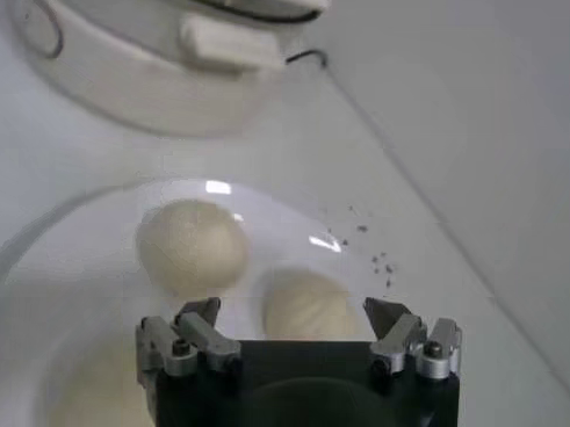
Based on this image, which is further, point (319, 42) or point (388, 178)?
point (319, 42)

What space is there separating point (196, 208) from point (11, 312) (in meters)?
0.15

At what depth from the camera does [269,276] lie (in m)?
0.34

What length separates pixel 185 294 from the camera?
0.29 metres

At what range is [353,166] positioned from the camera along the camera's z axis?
1.699 ft

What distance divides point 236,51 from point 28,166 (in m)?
0.19

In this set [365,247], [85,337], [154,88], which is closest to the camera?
[85,337]

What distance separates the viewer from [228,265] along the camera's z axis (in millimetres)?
314

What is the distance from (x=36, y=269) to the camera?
0.23 meters

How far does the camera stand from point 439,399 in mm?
136

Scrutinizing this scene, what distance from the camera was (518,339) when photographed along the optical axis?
459 mm

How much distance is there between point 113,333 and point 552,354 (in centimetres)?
47.7

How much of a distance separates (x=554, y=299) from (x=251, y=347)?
0.43 m

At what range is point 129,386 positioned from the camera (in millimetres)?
234

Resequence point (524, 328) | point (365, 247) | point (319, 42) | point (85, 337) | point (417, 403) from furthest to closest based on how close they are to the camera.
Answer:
1. point (319, 42)
2. point (524, 328)
3. point (365, 247)
4. point (85, 337)
5. point (417, 403)

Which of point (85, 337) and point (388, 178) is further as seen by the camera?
point (388, 178)

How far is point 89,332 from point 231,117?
24.6cm

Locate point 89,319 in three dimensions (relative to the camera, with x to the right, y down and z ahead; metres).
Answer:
(-0.127, 0.069, 0.245)

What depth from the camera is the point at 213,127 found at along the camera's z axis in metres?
0.39

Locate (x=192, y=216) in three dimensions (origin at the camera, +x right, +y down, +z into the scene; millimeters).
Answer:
(-77, 2, 318)

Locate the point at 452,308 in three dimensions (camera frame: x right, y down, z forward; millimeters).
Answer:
(188, 107, 436)

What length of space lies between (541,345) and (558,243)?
12.6cm

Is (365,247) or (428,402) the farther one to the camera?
(365,247)
